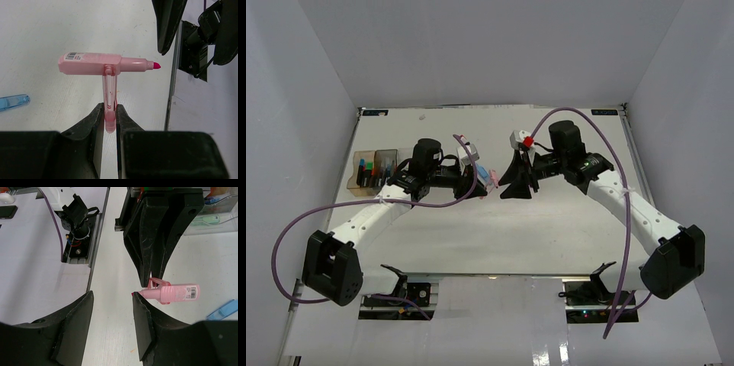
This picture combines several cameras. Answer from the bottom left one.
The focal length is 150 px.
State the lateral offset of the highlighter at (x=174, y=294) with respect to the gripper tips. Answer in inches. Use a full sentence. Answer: In the left-right direction, the highlighter at (x=174, y=294) is displaced from the claw by 2.7 inches right.
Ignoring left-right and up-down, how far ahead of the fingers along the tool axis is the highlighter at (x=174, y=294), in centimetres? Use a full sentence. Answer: The gripper's remaining advance to be level with the highlighter at (x=174, y=294) is 0.7 centimetres.
